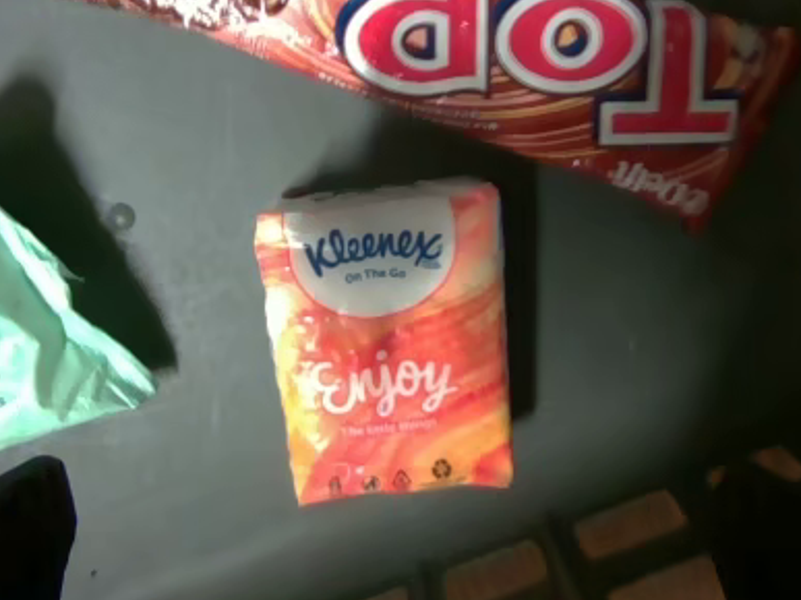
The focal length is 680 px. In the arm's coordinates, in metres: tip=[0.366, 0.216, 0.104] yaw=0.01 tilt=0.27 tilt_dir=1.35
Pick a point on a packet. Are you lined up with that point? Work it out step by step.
Packet: pixel (377, 261)
Going straight down, the gripper lands at: (366, 366)
Offset right in the image: about 0.002 m
Offset up in the image: about 0.023 m
Image right, in the arm's axes = (cos(yaw), sin(yaw)) = (cos(0.01), sin(0.01)) = (1.000, 0.010)
Image up, in the arm's axes = (-sin(yaw), cos(yaw)) = (-0.010, 1.000)
Move = offset right * image right + offset up * image up = 0.002 * (1.000, 0.010) + 0.023 * (-0.010, 1.000) = (0.002, 0.023) m
Target = tip + move = (0.366, 0.216) + (0.002, 0.023) = (0.368, 0.239) m
Distance to move = sqrt(0.002^2 + 0.023^2) = 0.023 m
Lined up (within 0.02 m)? 0.023 >= 0.02, so no
